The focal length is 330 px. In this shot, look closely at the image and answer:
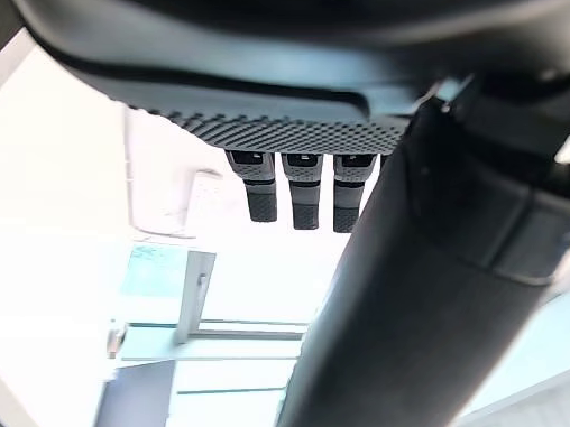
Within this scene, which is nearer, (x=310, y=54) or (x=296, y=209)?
(x=310, y=54)

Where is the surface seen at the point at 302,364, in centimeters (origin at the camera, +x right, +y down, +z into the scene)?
(0.3, 3.0, 6.4)

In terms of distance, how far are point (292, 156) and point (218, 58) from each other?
76 millimetres

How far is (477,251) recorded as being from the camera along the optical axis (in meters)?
0.041

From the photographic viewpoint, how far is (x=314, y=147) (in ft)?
0.308

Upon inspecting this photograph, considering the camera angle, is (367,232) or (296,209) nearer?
(367,232)

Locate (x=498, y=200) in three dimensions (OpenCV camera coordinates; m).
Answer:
(0.028, -0.002, 0.041)

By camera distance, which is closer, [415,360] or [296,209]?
[415,360]

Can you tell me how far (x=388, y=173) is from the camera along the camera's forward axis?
0.055 meters

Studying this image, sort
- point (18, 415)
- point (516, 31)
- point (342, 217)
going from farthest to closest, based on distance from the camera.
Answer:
1. point (18, 415)
2. point (342, 217)
3. point (516, 31)

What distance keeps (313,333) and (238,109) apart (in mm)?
45

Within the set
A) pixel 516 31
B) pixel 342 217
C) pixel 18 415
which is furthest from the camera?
pixel 18 415

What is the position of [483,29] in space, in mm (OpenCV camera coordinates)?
(24, -22, 40)

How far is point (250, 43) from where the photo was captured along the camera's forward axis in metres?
0.048

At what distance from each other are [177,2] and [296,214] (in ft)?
0.491

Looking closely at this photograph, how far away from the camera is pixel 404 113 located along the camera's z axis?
6.2 cm

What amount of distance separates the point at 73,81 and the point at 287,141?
0.492 meters

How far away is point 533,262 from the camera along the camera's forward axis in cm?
4.1

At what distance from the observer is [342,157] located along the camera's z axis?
127 mm

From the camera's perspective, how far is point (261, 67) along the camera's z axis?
0.171 ft

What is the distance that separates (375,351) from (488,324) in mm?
18

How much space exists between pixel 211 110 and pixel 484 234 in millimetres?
53

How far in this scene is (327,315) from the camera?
5.8 cm
